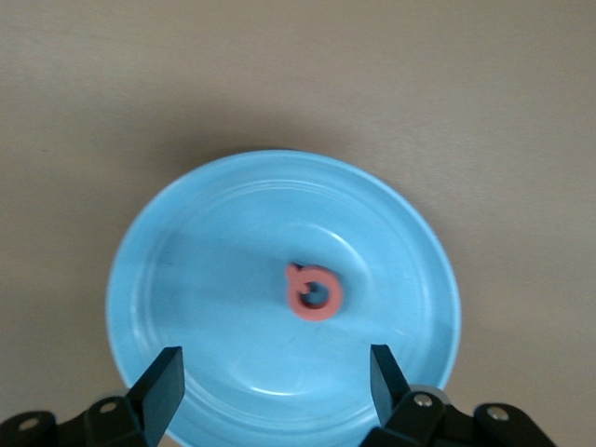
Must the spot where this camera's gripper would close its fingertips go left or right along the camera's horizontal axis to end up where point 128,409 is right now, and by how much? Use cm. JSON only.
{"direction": "left", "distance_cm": 4.0}

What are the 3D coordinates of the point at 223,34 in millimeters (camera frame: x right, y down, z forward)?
(-42, -104, 195)

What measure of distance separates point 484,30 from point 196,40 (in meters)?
0.15

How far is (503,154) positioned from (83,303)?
26.9 cm

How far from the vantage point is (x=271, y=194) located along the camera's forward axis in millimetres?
202

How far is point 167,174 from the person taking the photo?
0.693ft

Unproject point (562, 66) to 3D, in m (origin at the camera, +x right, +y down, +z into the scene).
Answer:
(0.139, -0.084, 0.190)

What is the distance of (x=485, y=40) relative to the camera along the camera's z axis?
0.620 ft

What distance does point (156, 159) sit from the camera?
21.0 centimetres

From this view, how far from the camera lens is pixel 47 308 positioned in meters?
0.23

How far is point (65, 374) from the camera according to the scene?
23.9 centimetres

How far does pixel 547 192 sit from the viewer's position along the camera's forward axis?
0.20m

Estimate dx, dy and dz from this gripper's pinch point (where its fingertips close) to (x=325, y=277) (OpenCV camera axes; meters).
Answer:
(0.025, -0.030, 0.045)

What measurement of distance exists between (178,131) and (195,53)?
0.144ft

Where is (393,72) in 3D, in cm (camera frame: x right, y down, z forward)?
(5.0, -8.3, 19.4)

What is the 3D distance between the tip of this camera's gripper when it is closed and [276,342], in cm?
6.0

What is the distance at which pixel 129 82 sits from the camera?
20.2 centimetres

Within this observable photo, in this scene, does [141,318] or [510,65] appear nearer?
[510,65]

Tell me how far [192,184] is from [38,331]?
0.503 feet

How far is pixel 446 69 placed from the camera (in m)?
0.19

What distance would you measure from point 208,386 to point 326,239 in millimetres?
120

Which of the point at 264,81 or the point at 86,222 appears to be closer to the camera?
the point at 264,81

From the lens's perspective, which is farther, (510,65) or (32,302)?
(32,302)

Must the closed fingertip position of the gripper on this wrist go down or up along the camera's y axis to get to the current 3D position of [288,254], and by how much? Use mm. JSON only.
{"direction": "up", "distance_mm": 42}
